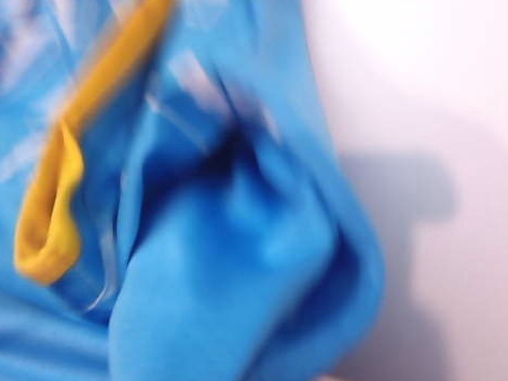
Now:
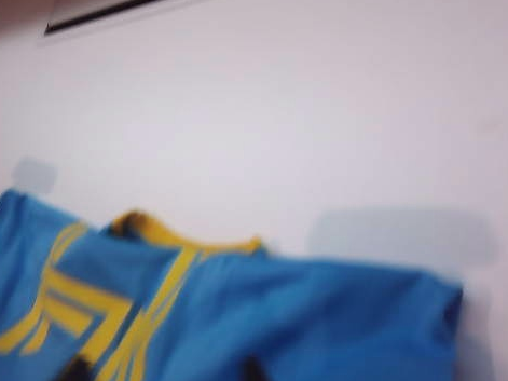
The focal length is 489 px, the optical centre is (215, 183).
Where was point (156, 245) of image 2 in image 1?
out of view
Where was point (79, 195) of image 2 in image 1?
out of view
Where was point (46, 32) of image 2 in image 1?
out of view
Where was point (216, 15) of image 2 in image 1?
out of view
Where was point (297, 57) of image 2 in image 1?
out of view
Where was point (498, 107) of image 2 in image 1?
out of view
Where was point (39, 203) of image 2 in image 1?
out of view
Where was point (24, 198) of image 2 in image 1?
out of view
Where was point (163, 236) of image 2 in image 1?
out of view
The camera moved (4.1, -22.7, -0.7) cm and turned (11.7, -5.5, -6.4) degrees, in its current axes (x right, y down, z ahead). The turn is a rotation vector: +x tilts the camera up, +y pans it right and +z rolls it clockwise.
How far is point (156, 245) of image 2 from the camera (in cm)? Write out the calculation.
Match in image 1: out of view, so can't triangulate
Depth ≈ 34.1 cm
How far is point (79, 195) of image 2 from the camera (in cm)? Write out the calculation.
Match in image 1: out of view, so can't triangulate
Depth ≈ 44.9 cm
